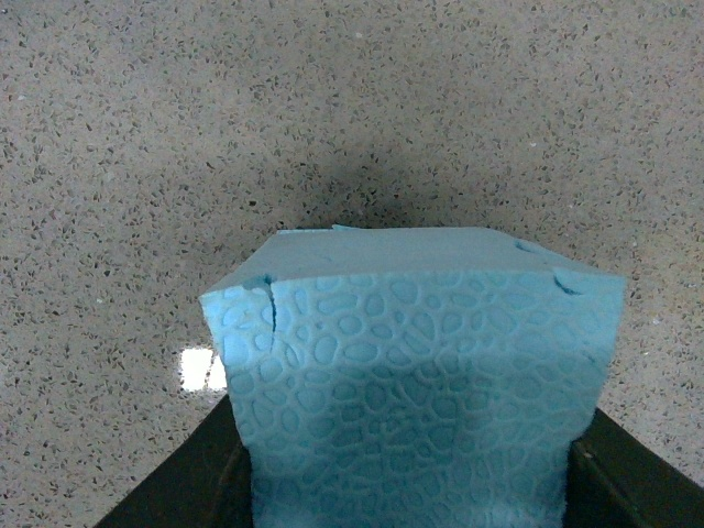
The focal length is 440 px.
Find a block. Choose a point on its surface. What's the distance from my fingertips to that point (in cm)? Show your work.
Where the fingertips would meet: at (395, 350), depth ≈ 10.2 cm
Block: at (416, 371), depth ≈ 6.1 cm
Ahead = object depth − fingertip depth = 6.1 − 10.2 = -4.1 cm
Right of the fingertips ≈ -0.1 cm
Down from the fingertips ≈ -0.4 cm
Distance = √(ahead² + right² + down²) = √((-4.1)² + (-0.1)² + (-0.4)²) = 4.1 cm
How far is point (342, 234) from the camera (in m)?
0.099
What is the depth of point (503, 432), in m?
0.064
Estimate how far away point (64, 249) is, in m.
0.188
